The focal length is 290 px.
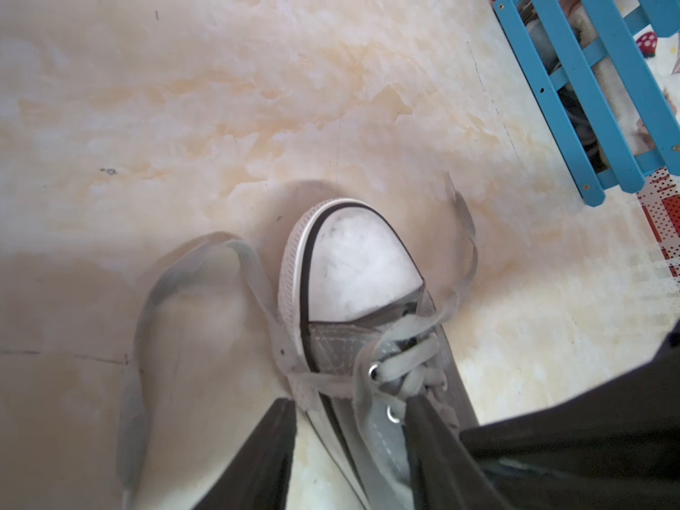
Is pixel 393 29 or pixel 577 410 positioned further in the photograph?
pixel 393 29

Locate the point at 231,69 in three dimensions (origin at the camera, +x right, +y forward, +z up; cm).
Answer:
(-6.5, 17.5, 10.5)

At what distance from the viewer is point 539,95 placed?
37.6 cm

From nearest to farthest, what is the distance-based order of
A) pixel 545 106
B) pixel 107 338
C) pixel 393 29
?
pixel 107 338
pixel 393 29
pixel 545 106

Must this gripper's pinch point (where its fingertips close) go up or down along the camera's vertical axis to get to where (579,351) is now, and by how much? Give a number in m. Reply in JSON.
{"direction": "down", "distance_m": 0.037}

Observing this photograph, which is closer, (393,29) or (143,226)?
(143,226)

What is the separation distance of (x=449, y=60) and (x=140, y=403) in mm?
366

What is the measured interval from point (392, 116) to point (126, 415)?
0.24 metres

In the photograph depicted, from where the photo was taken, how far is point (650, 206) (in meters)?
0.51

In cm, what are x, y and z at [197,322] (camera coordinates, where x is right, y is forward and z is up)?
(-6.4, 13.2, -2.9)

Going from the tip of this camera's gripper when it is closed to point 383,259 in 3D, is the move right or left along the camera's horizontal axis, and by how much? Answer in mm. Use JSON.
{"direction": "right", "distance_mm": 18}

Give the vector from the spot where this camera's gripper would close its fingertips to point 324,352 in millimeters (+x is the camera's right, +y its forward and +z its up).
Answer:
(-9, 22, 12)

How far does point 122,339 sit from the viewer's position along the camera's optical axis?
0.12 metres

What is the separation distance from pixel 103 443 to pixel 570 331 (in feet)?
1.15

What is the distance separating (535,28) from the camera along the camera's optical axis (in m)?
0.37

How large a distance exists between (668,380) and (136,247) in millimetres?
198

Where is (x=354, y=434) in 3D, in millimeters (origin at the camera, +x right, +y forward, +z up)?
(6, 117, -68)

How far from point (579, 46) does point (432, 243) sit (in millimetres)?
336

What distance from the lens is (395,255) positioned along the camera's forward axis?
0.14 meters

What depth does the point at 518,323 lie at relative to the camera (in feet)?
0.78

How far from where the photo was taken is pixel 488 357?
0.692 feet

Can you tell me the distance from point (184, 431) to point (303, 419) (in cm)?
5.1

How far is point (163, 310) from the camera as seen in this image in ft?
0.42

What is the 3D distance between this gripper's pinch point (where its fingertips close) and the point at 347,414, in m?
0.02

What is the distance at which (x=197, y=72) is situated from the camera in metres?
0.16

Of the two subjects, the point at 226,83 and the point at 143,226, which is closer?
the point at 143,226

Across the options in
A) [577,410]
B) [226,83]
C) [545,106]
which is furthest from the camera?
[545,106]
